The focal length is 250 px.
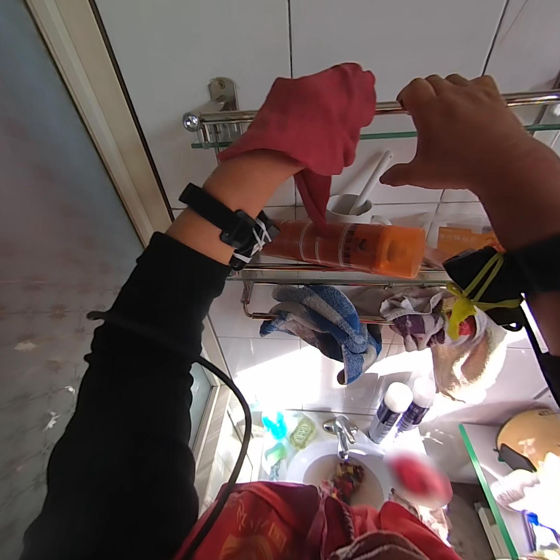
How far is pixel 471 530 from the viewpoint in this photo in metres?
1.170

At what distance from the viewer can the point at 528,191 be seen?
0.183m

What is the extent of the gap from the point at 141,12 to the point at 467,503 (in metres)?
2.021

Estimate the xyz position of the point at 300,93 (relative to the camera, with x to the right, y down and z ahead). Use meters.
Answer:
(0.017, -0.157, 0.212)

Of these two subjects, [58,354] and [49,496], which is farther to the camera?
[58,354]

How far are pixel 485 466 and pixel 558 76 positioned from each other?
1028 mm

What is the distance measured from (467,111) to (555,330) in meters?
0.190

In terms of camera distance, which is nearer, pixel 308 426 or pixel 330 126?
pixel 330 126

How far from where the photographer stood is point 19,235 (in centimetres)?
30.1

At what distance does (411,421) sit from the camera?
761 mm

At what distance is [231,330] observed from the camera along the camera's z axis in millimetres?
1087

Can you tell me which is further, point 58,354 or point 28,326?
point 58,354

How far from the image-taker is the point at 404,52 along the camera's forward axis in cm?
33.8

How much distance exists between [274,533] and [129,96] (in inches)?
22.14

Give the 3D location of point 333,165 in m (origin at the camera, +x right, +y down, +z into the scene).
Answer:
(0.049, -0.106, 0.233)

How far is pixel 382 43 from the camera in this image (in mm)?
337

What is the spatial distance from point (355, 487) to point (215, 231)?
1032 mm

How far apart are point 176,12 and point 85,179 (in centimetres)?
26.6

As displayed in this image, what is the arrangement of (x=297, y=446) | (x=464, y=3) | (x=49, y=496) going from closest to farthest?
(x=49, y=496) < (x=464, y=3) < (x=297, y=446)

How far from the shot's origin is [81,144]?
0.377 m

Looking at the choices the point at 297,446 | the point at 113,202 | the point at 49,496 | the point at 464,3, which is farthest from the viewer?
the point at 297,446

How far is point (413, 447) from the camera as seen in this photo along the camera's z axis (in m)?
0.902

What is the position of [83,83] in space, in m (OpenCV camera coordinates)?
(-0.275, -0.274, 0.352)
